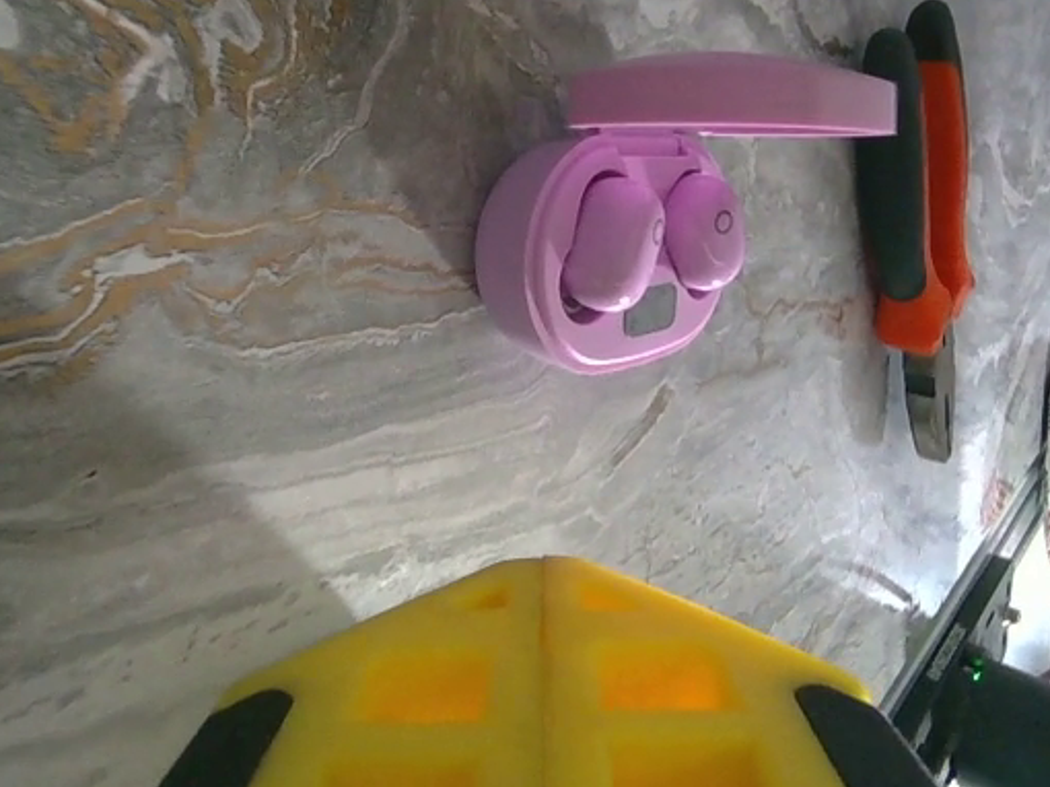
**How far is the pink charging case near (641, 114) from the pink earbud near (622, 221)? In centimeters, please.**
2.0 cm

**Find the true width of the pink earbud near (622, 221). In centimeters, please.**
1.4 cm

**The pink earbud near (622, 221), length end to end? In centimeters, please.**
2.1 cm

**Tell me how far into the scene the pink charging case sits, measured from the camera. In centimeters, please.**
10.9 cm

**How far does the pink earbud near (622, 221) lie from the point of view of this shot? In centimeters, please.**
12.5 cm

